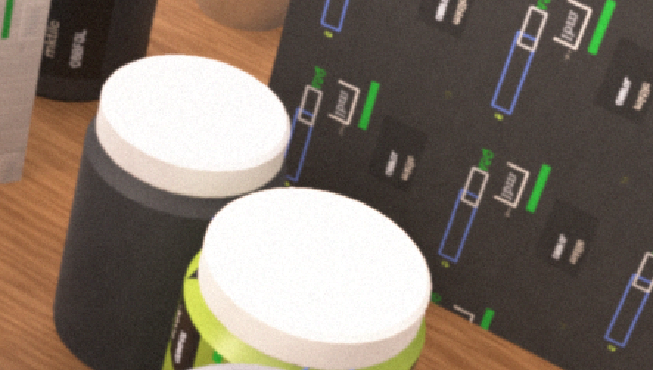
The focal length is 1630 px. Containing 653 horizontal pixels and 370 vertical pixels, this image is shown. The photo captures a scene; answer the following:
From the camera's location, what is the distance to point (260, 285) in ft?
1.60

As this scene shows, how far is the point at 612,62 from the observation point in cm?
57.8

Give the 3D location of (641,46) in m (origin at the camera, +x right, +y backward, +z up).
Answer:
(0.111, -0.570, 0.049)

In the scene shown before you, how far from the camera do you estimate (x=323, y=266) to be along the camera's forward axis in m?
0.50

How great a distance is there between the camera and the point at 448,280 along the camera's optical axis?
656 millimetres

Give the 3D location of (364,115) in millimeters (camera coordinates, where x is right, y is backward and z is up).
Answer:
(15, -637, 27)

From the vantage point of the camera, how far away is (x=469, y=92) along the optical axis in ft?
2.00

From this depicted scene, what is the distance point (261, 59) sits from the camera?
0.78 m

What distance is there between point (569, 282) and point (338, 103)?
0.11m

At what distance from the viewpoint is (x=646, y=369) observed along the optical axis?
633 mm

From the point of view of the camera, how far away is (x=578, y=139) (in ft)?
1.97

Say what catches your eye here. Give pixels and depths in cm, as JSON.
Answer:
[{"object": "jar", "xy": [156, 202], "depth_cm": 53.6}]
